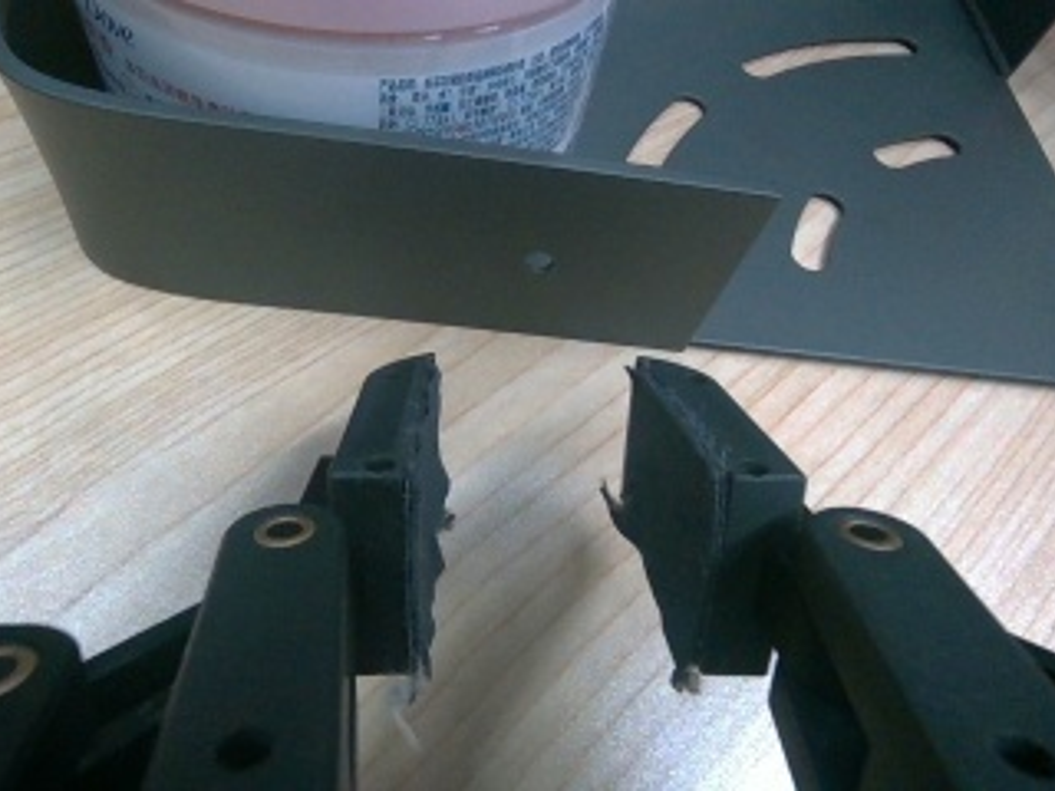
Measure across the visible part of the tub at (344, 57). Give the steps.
Real size ≈ 7.9 cm
Opposite edges: (103, 75), (591, 75)
Apparent size = 591 - 103 = 488 px
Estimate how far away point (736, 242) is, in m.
0.11
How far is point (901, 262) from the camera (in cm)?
15.4
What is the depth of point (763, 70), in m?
0.19
